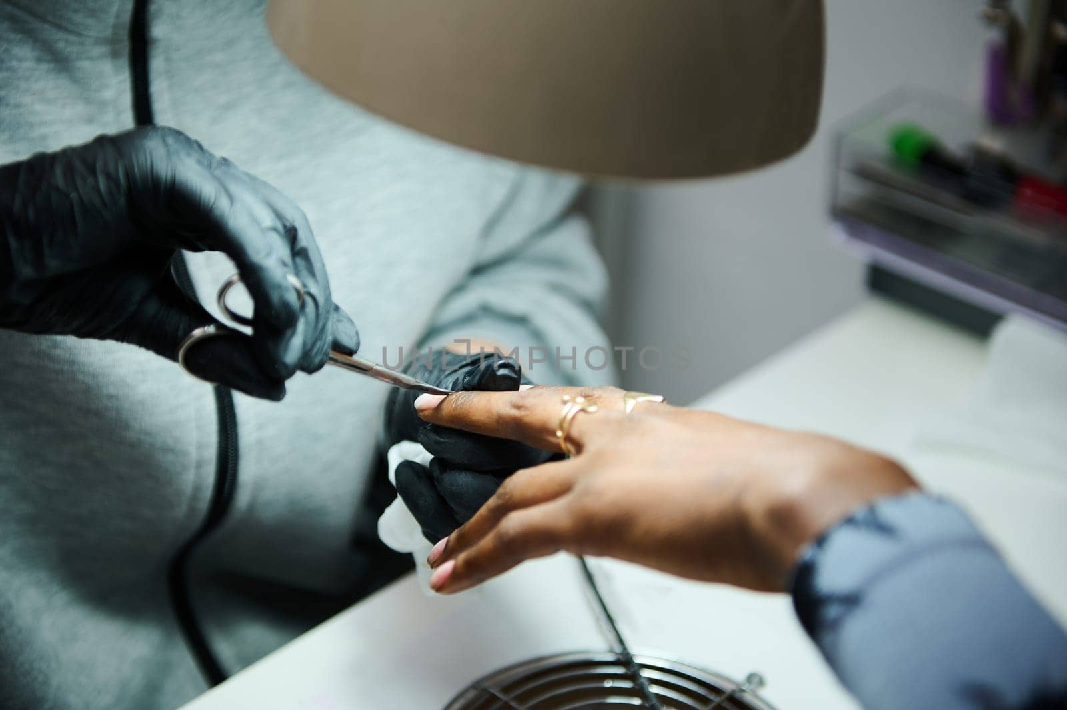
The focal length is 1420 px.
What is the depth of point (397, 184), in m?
0.676
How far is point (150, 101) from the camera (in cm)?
58.7
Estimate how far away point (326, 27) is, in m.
0.516
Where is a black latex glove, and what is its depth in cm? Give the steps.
Location: (453, 447)
Opposite edges: (435, 541), (472, 355)
Size in the image = sqrt((472 - 435)^2 + (541 - 355)^2) = 190 px
True size ≈ 8.0 cm
Depth = focal length * true size / size in the image = 1420 * 8.0 / 190 = 59.8 cm
